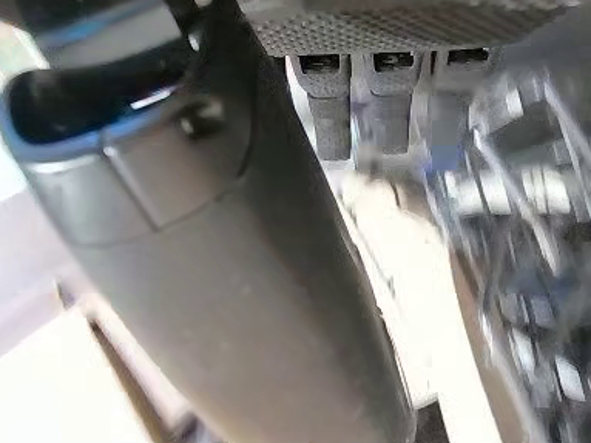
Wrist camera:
- Pixel <360, 363> — depth (m)?
= 0.079
- Estimate how far from the lens pixel <247, 267> is. (in m)
= 0.062
- Range to pixel <224, 357> (m)?
= 0.071
- Range to pixel <255, 414> (m)?
= 0.079
- Tell me the distance from the viewpoint to pixel <309, 250>. (in m)
= 0.066
- Along the viewing direction, how far away is pixel <116, 85> (m)?
= 0.056
- Find the depth of pixel <329, 213>. (in m)
= 0.072
- Distance between pixel <309, 250> and pixel <224, 357> please
(in m)
= 0.021
